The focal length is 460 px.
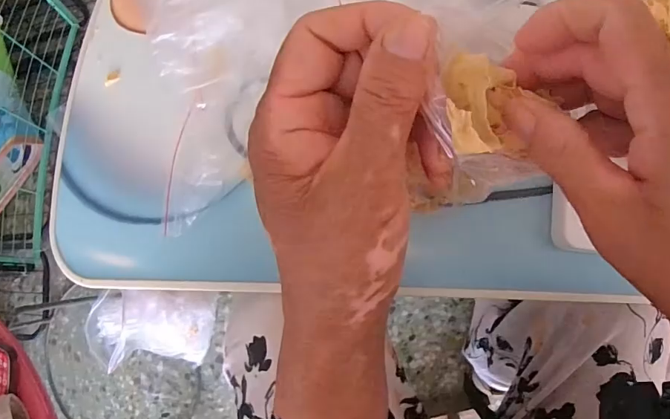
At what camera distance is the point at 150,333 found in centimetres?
60.8

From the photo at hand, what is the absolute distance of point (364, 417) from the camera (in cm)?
20.3

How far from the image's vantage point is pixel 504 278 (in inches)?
11.33

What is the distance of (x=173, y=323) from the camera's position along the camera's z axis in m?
0.637

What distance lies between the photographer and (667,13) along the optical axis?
0.208 meters
